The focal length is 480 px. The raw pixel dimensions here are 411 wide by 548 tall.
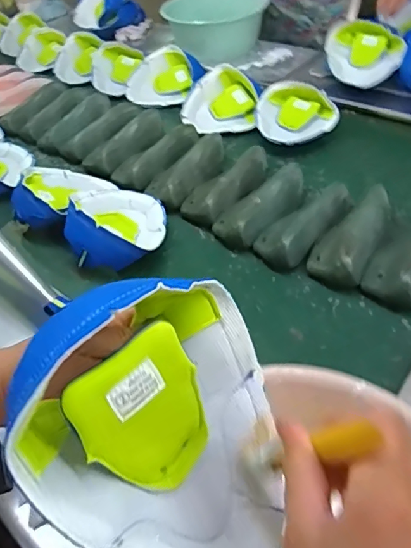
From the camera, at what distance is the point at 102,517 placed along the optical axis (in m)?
0.27

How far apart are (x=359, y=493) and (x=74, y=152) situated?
0.99 meters

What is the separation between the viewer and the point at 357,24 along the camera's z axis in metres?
1.18

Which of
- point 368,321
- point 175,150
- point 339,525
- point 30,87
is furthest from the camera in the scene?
point 30,87

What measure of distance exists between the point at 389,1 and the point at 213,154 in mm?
599

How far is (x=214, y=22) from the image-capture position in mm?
1321

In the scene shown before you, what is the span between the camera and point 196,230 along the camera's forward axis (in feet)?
2.89

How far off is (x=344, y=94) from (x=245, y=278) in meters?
0.67

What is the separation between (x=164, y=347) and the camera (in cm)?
29.5

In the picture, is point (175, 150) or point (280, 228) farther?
point (175, 150)

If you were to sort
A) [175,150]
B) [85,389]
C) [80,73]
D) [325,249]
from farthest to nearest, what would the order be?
[80,73] > [175,150] > [325,249] > [85,389]

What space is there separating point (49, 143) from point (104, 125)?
0.15m

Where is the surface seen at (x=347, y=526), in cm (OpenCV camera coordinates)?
(6.1, 10.9, 22.0)

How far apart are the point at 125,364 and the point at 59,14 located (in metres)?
2.11

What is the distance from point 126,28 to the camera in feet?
5.14

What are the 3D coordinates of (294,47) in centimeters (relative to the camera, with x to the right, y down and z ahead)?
(27.7, -71.0, 145.0)

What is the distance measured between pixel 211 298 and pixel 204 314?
0.01 m

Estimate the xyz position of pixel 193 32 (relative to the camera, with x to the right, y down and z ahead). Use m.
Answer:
(-0.035, -0.703, 1.332)

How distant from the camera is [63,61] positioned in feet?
4.68

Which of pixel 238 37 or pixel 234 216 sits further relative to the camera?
pixel 238 37

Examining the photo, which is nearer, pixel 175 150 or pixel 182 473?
pixel 182 473

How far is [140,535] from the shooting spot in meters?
0.28

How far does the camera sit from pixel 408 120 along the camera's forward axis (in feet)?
3.51
